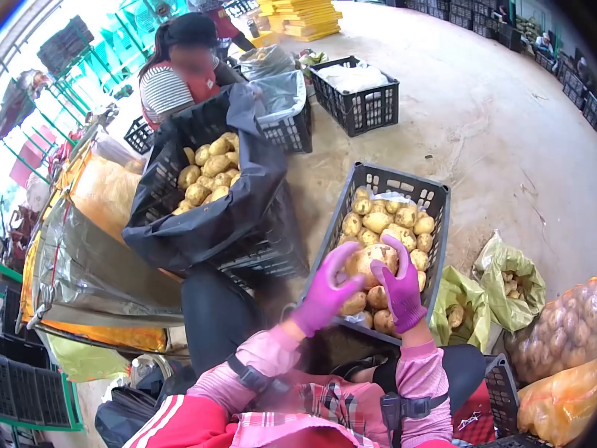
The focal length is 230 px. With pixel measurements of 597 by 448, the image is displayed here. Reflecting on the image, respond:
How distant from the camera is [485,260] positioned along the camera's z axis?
643mm

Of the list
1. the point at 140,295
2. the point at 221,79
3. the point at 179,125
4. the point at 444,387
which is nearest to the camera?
the point at 444,387

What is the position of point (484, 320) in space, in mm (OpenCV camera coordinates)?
(551, 263, 460)

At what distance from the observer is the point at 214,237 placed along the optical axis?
44.9 centimetres

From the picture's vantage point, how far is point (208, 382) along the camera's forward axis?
28.9cm

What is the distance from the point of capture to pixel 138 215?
482mm

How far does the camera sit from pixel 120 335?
0.608 metres

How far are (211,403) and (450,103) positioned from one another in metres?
1.825

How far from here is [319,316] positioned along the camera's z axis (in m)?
0.348

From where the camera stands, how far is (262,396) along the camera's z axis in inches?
11.82

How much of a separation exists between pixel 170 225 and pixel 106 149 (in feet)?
2.107

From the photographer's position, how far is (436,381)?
0.247m

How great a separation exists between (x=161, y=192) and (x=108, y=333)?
1.908ft

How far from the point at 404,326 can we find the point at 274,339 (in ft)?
0.690

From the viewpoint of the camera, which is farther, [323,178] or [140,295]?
[323,178]

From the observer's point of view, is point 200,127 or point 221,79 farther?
point 221,79

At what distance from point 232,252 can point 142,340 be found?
2.131 feet

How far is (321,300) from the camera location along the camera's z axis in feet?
1.149

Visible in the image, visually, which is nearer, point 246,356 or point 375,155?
point 246,356

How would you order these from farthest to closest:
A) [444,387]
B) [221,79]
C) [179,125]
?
[221,79] > [179,125] > [444,387]

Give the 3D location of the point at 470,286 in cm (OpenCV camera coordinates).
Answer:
(54.4, 18.0, 54.7)

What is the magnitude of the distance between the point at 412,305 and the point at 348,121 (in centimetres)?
102.4

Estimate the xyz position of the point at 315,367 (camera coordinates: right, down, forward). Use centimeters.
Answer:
(6.8, 51.5, 71.0)
